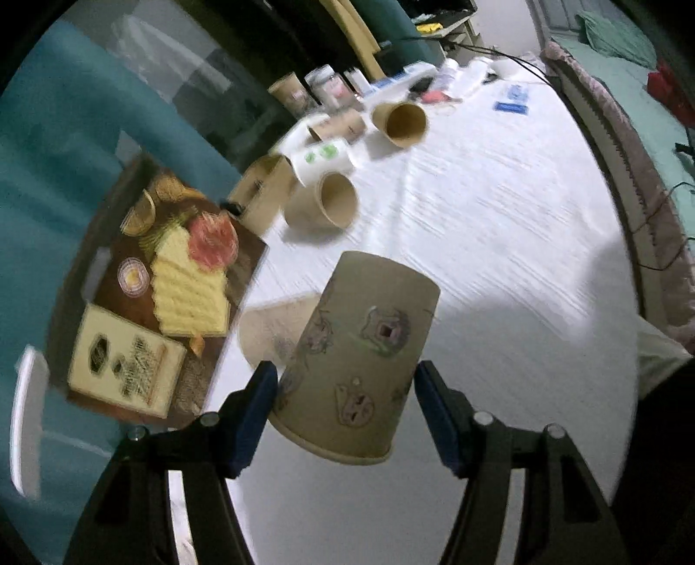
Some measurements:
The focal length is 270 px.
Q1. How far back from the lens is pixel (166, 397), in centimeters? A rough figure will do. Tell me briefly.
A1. Measured from the camera, pixel (166, 397) is 29 cm away.

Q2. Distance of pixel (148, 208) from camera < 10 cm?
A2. no

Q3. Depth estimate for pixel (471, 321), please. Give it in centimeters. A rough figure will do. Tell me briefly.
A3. From the lens, pixel (471, 321) is about 21 cm away.

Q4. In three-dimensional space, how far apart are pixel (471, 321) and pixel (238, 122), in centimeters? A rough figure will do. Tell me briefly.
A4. Pixel (471, 321) and pixel (238, 122) are 132 cm apart.

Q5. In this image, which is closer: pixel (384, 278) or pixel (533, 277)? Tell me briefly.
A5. Of pixel (533, 277) and pixel (384, 278), the one nearer the lens is pixel (384, 278).

